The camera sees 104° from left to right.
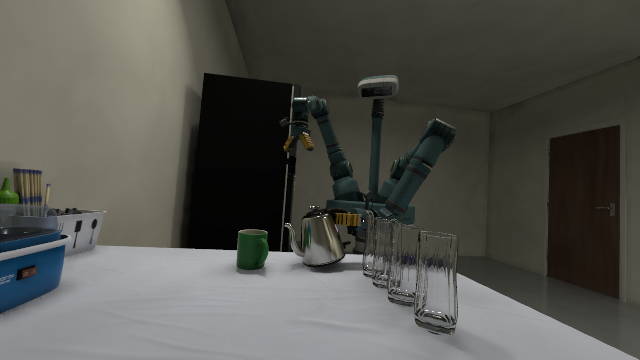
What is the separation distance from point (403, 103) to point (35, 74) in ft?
15.289

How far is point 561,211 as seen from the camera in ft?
11.346

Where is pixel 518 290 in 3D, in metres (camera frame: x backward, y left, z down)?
(-2.908, -2.296, 1.278)

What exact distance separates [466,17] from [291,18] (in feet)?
5.553

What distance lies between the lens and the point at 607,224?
9.707ft

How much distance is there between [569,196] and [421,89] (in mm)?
2482

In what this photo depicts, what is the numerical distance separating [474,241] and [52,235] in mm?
5476

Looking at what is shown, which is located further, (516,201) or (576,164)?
(516,201)

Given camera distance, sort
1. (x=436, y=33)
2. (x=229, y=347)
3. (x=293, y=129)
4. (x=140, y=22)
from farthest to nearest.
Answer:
(x=436, y=33) → (x=140, y=22) → (x=293, y=129) → (x=229, y=347)

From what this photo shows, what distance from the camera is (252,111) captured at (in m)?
1.676

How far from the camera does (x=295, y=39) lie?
2912mm

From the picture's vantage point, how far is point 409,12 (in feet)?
7.774

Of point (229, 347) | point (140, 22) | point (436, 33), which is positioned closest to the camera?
point (229, 347)

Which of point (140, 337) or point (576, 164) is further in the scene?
point (576, 164)

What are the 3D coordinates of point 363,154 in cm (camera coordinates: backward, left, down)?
(-443.7, -76.8, -45.0)

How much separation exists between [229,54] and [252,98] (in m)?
1.373

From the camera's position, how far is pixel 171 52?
1.419 m

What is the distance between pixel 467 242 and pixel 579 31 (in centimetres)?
340.3

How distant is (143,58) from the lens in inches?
45.71

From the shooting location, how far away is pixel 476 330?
430 mm

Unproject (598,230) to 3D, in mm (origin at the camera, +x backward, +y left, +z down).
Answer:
(-3039, -3366, 610)

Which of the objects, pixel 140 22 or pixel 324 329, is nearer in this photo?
pixel 324 329

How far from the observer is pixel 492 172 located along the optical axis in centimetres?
466.2
